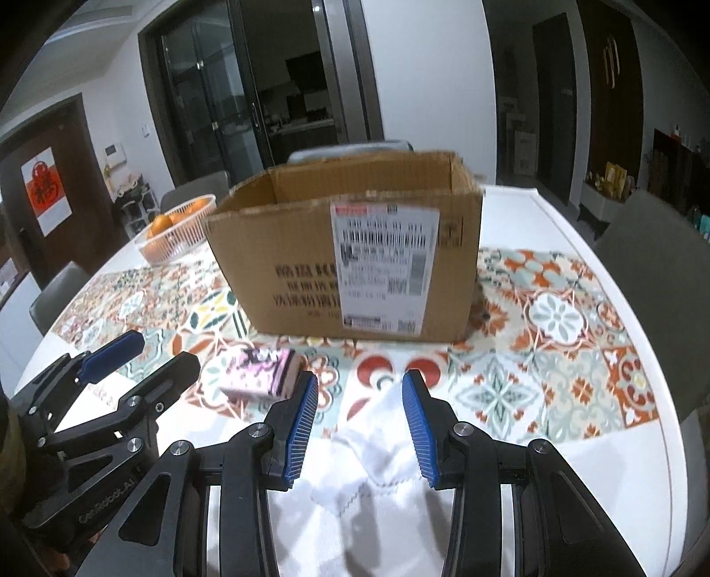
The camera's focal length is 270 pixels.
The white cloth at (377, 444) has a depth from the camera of 19 centimeters.
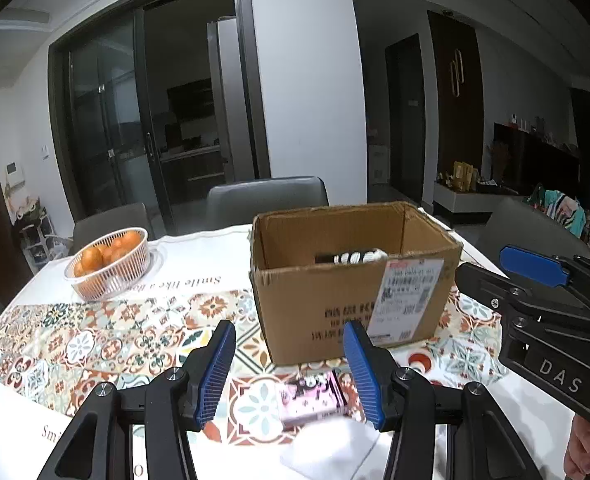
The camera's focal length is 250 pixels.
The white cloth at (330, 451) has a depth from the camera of 19 centimeters.
